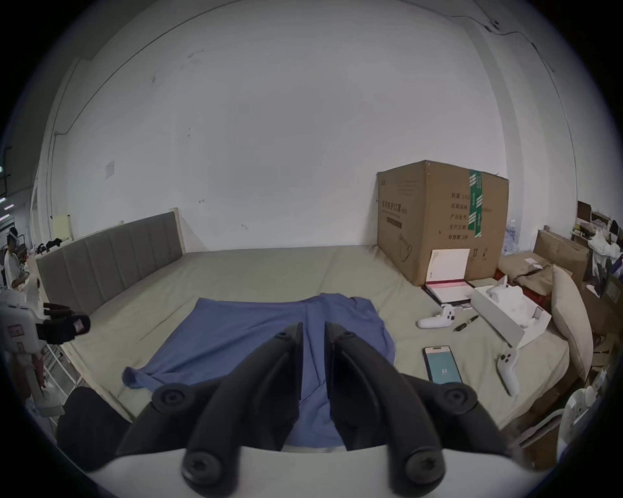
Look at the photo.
<question>How far is the phone from where the picture was taken? Answer in centimeters.</question>
<answer>30.3cm</answer>
